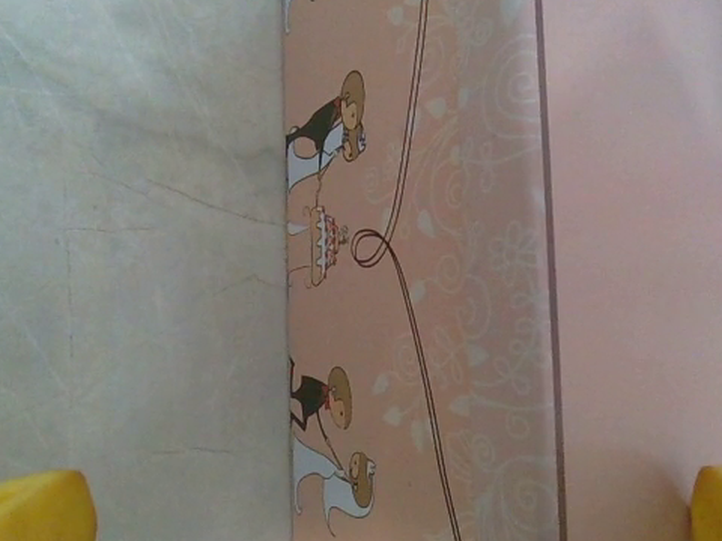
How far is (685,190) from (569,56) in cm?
3.3

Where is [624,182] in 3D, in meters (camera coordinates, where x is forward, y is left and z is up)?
(0.092, -0.042, 0.014)

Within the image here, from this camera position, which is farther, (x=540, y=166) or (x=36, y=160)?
(x=36, y=160)

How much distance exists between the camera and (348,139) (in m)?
0.128

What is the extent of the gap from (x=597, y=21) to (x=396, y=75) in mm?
37

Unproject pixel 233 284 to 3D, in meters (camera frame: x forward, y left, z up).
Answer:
(0.144, 0.031, -0.003)

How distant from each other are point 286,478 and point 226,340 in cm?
3.8

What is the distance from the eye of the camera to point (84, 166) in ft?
0.424

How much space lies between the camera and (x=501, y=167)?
0.085 metres

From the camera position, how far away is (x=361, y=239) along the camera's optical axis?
0.403ft

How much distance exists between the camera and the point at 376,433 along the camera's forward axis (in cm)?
11.7

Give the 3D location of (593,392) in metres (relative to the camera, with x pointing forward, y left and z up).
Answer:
(0.083, -0.033, -0.018)

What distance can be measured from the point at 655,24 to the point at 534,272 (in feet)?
0.175

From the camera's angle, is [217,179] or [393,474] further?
[217,179]

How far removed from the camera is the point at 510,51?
0.085m

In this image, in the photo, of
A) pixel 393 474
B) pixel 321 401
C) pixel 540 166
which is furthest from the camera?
pixel 321 401

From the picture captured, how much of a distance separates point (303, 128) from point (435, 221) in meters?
0.057

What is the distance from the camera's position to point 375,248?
0.119 meters

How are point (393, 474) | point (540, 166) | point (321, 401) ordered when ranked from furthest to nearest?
1. point (321, 401)
2. point (393, 474)
3. point (540, 166)

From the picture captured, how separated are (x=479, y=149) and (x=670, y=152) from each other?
3.6 cm

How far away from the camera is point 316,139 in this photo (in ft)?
0.459

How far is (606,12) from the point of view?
0.306 ft

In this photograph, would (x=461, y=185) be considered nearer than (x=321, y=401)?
Yes
